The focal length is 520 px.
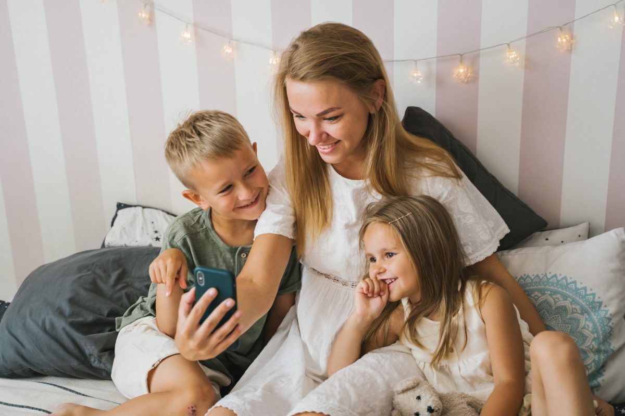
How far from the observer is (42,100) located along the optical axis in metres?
2.03

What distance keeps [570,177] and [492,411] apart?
0.82 meters

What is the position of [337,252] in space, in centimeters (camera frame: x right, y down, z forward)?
(7, 12, 139)

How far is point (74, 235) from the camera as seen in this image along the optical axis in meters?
2.16

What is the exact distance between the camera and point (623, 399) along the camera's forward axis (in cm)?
132

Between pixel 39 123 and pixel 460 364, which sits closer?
pixel 460 364

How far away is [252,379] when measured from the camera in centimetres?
129

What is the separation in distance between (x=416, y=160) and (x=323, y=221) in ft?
0.98

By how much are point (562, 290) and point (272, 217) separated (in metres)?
0.80

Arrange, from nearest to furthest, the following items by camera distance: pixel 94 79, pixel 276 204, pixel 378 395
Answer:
pixel 378 395, pixel 276 204, pixel 94 79

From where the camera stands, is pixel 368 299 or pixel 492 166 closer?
pixel 368 299

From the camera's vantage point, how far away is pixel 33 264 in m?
2.22

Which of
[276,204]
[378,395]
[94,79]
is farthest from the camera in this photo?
[94,79]

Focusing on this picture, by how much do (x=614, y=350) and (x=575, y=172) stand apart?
20.8 inches

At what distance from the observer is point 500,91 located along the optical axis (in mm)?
1575

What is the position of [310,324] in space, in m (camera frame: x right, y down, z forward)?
(-0.01, 0.31, 1.39)

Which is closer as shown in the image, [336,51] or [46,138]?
[336,51]

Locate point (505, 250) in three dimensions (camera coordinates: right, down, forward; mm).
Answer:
(578, 129, 1552)

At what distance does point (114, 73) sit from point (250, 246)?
38.3 inches

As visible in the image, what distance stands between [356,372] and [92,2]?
1.61 metres

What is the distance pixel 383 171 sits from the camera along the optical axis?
52.9 inches

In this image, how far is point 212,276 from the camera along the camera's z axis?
1039 mm

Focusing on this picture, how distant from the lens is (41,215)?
2.15m
